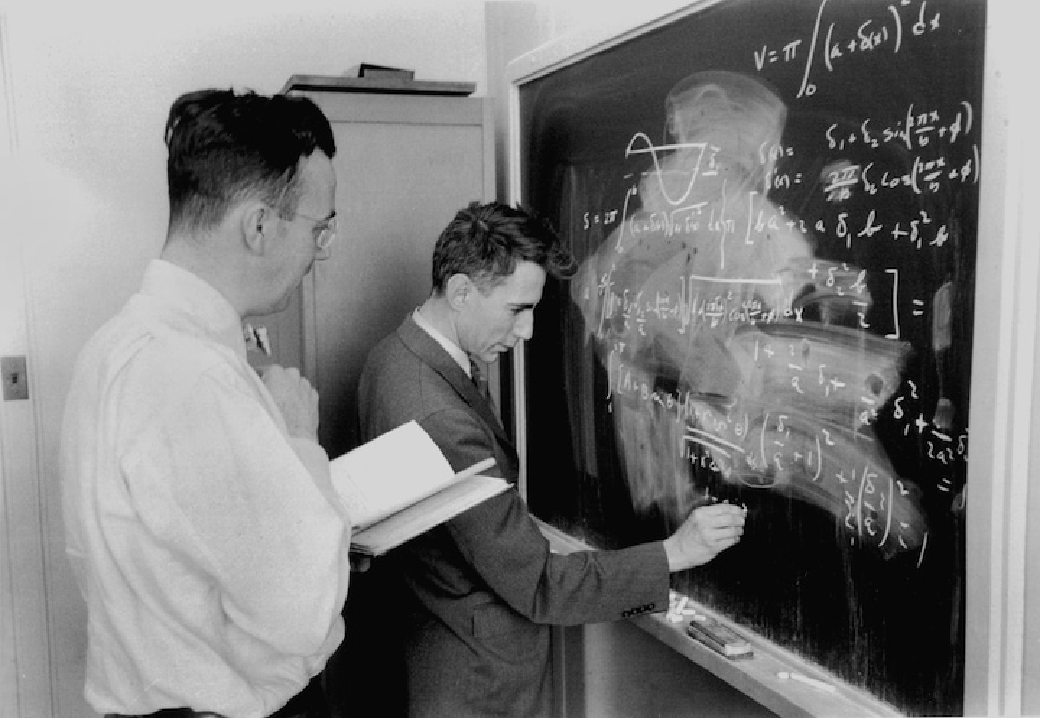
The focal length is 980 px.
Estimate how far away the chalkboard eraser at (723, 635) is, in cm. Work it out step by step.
Edges: (689, 620), (751, 657)
True size ≈ 11.1 cm
Size in pixels = √((751 - 689)² + (657 - 620)²) = 72 px
Distance = focal length · true size / size in pixels = 980 · 11.1 / 72 = 151.1 cm
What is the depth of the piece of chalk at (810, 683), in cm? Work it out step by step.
Edges: (776, 673), (837, 689)
True size ≈ 8.8 cm
Size in pixels = √((837 - 776)² + (689 - 673)²) = 63 px
Distance = focal length · true size / size in pixels = 980 · 8.8 / 63 = 136.9 cm
